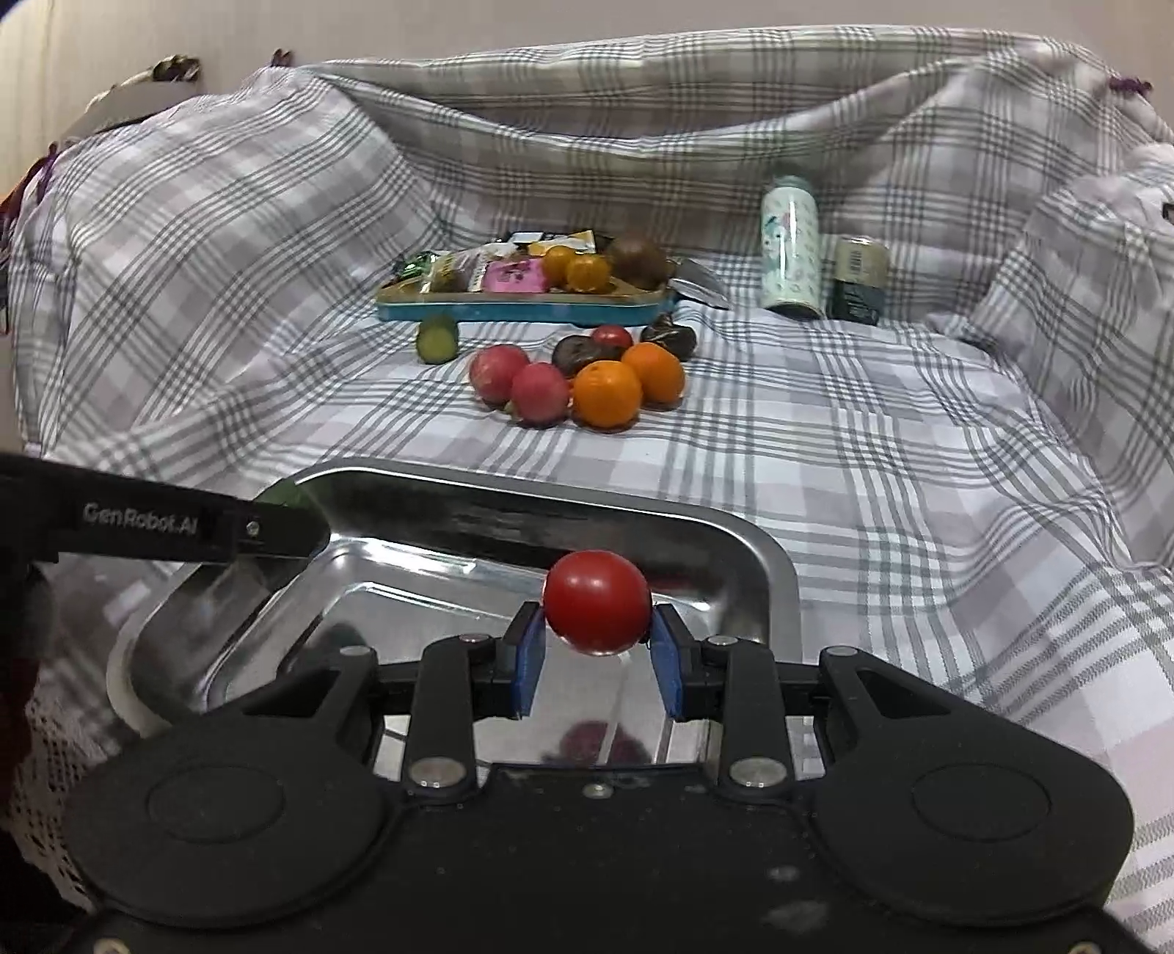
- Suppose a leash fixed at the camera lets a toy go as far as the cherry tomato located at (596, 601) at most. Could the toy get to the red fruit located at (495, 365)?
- No
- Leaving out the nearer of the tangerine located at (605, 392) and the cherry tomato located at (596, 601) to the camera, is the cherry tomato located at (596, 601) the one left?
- No
